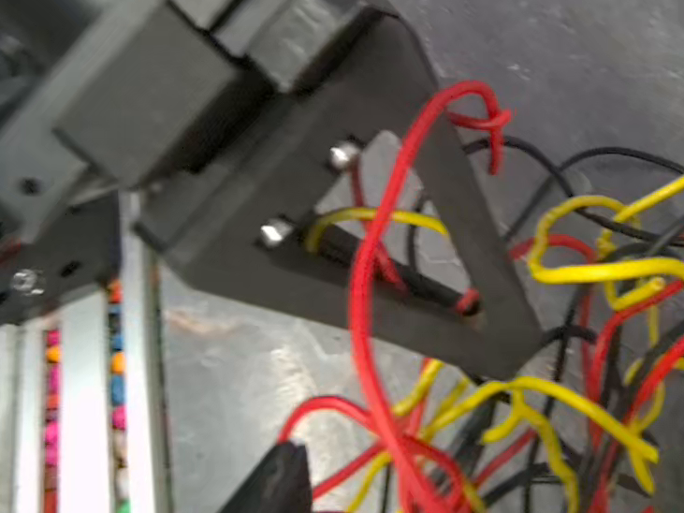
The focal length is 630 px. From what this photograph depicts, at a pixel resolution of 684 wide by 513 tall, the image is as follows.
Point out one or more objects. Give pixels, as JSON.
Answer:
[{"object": "cables", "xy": [640, 355]}]

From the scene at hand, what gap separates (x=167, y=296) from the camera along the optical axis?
0.326 m

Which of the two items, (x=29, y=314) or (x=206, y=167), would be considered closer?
(x=206, y=167)

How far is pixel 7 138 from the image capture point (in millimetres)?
112

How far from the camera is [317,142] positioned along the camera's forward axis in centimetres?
13.1

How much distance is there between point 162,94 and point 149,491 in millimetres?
227

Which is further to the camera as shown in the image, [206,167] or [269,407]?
[269,407]

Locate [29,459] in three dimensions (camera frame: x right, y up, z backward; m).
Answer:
(-0.126, -0.075, -0.326)

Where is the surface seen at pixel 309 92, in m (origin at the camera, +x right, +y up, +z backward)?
(-0.006, 0.031, -0.127)

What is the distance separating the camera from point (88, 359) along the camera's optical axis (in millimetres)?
332

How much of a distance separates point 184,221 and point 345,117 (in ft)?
0.124

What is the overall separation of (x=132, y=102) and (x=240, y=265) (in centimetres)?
4.4

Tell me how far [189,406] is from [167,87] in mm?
217

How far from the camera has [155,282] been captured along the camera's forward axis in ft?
1.100

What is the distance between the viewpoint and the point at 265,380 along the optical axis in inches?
11.61

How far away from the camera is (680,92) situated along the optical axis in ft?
0.871

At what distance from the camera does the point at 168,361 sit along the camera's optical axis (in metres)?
0.314
